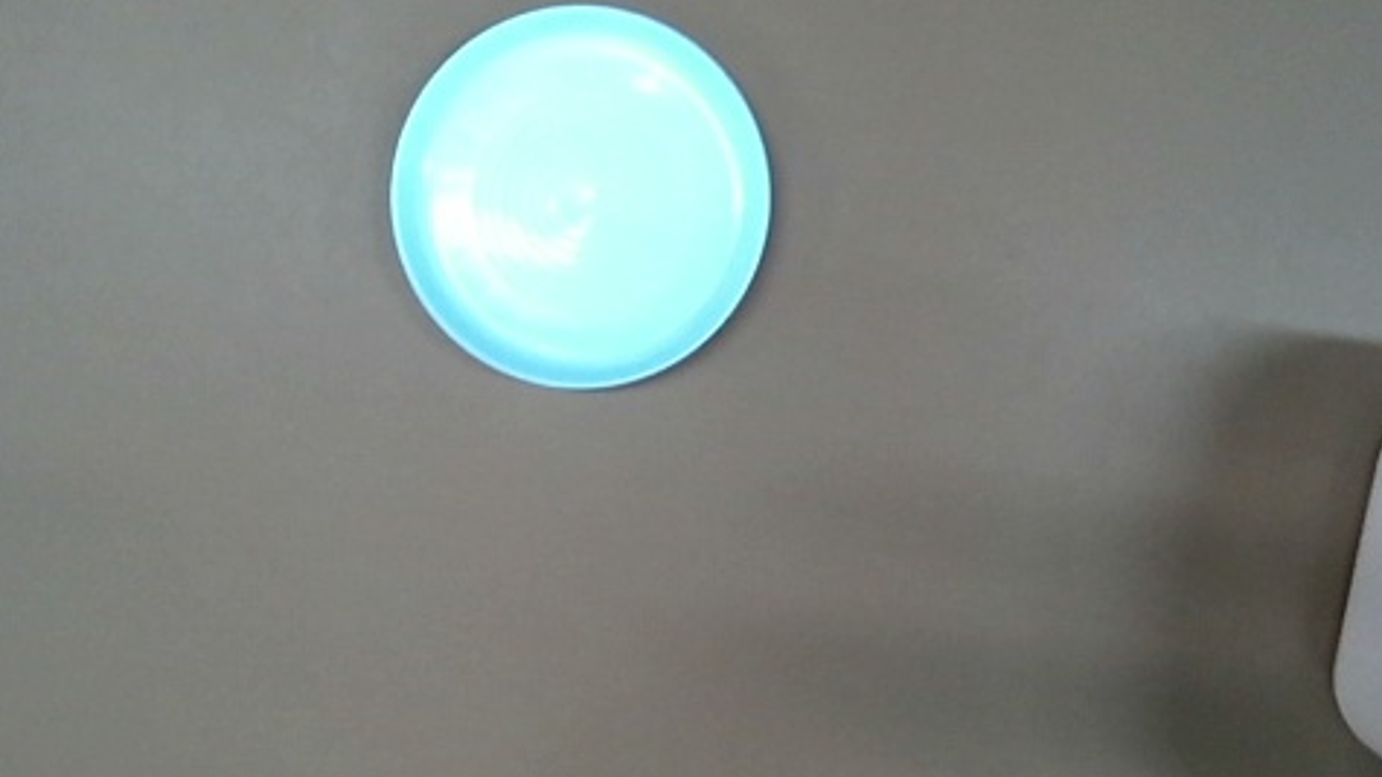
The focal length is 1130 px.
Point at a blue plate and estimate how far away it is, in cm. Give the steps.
Position in the image: (577, 161)
Edge pixels: (446, 62), (714, 330)
Apparent size = √((714 − 446)² + (330 − 62)²) = 379 px
Physical size ≈ 18.4 cm
Depth = focal length × physical size ÷ apparent size = 1130 × 18.4 ÷ 379 = 54.9 cm
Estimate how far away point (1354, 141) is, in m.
0.57
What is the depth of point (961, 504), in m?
0.58
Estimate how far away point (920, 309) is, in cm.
57.5
